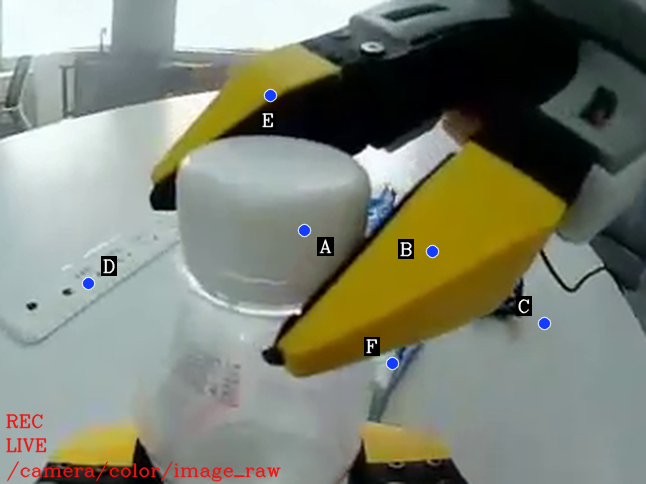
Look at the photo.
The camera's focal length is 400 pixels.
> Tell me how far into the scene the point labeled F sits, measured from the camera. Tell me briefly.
Depth: 26.6 cm.
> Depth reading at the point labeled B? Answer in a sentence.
That's 6.0 cm.
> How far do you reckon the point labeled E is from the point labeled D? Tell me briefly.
Straight line: 29.0 cm.
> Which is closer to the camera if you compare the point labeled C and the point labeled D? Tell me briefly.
Looks like the point labeled D.
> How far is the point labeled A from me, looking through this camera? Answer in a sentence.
It's about 6.2 cm away.
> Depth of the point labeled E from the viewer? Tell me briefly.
8.2 cm, roughly.
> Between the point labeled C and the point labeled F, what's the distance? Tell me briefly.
Just about 21.4 cm.
